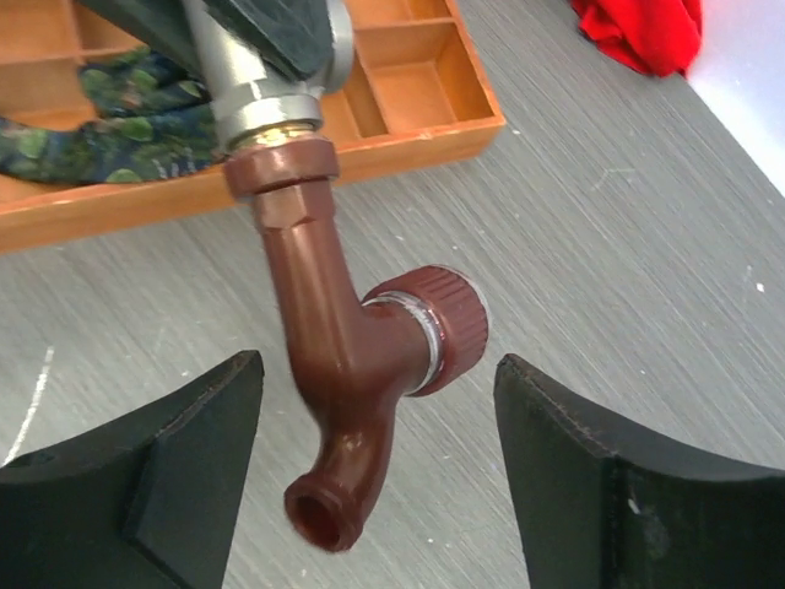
(1) How far are the pincers' tips from the curved spout located at (378, 349)?
Solution: 2.2cm.
